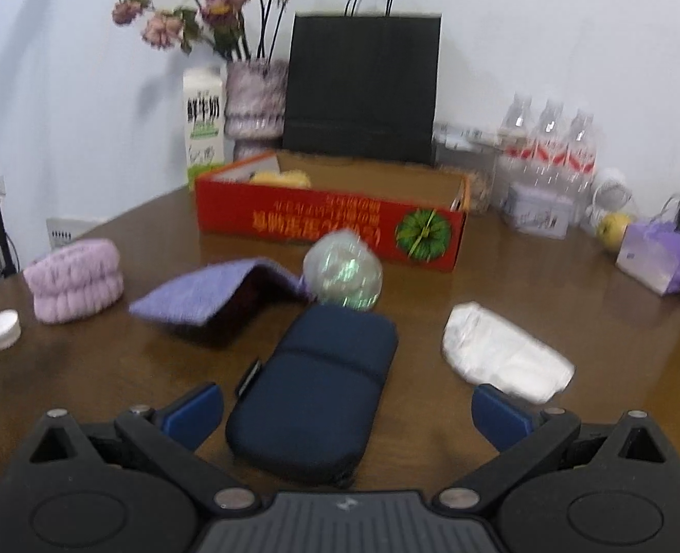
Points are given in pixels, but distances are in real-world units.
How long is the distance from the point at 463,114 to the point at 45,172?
1249 millimetres

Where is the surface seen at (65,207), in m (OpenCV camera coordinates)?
(-0.892, -0.236, 0.996)

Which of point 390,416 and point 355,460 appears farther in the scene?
point 390,416

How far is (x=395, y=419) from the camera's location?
213 millimetres

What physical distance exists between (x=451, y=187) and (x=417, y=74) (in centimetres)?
18.8

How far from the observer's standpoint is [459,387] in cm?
23.8

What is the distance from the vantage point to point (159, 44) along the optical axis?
1.624 ft

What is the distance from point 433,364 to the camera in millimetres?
260

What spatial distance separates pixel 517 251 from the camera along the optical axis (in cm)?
47.2

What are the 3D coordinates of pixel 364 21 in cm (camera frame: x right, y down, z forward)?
(3.7, -41.2, 51.8)

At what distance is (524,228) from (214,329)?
1.607 feet

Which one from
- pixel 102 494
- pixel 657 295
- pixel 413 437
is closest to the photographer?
pixel 102 494

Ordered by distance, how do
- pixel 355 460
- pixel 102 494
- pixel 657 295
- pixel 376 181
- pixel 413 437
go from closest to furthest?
1. pixel 102 494
2. pixel 355 460
3. pixel 413 437
4. pixel 657 295
5. pixel 376 181

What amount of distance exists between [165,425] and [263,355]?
170mm

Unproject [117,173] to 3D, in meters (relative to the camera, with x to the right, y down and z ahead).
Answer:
(-0.606, -0.287, 0.891)

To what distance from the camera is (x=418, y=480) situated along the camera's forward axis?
0.174 meters

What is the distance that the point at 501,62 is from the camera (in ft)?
1.881

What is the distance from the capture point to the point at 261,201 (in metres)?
0.427

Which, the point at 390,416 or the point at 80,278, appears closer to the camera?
the point at 390,416

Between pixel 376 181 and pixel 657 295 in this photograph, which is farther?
pixel 376 181

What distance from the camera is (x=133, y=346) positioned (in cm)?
25.8

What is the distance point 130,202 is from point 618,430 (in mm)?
1091

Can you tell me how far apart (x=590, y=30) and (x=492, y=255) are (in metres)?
0.520
